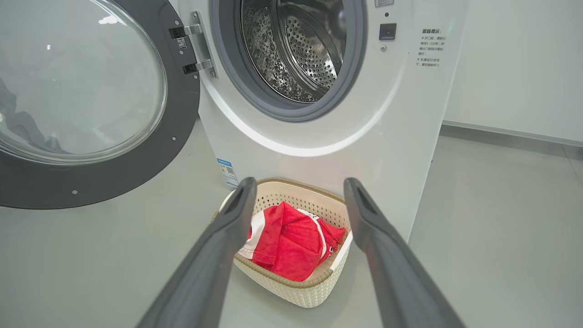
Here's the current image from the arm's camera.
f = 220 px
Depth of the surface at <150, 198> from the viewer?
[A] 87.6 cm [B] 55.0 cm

[A]

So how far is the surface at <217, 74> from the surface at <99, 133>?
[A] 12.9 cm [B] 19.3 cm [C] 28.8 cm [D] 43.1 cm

[C]

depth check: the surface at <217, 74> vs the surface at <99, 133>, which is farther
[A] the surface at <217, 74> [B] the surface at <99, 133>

[A]

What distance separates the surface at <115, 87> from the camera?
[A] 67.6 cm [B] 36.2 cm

[B]

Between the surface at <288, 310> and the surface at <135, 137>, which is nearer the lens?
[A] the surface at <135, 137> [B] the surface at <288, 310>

[A]

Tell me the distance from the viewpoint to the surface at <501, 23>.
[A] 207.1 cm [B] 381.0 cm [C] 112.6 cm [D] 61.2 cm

[D]

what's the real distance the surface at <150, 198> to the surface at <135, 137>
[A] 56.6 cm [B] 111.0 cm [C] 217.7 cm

[A]

